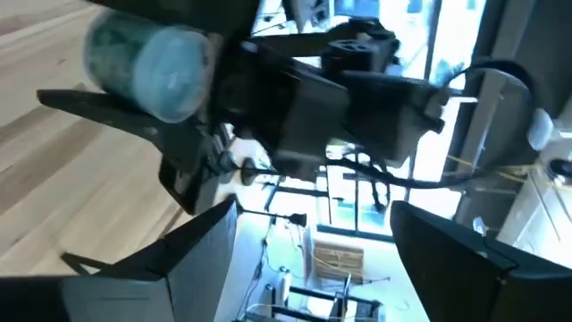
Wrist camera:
How far from the camera would you say point (x=537, y=30) is? Reply in plain English.
Answer: The z-distance from the camera to point (x=537, y=30) is 284.2 cm.
So how far is point (x=491, y=270) from point (x=98, y=139)? Reply in plain English.
Answer: The actual distance between point (x=491, y=270) and point (x=98, y=139) is close to 56.4 cm.
From this vantage point, how far off is point (x=44, y=58)? Reply in plain English.
Answer: The estimated depth of point (x=44, y=58) from the camera is 39.7 cm.
please estimate depth for point (x=104, y=258)
Reply in plain English.
Answer: Point (x=104, y=258) lies at roughly 51.3 cm from the camera.
Depth reading at point (x=304, y=139)? Reply in plain English.
Answer: Point (x=304, y=139) appears at a camera distance of 17.1 cm.
What's the depth to point (x=98, y=139)? Reply in plain English.
Answer: In this image, the depth of point (x=98, y=139) is roughly 48.4 cm.
Which one is closer to the lens, point (x=243, y=285) or point (x=491, y=270), in this image? Reply in plain English.
Answer: Of point (x=243, y=285) and point (x=491, y=270), the lower depth value goes to point (x=491, y=270).
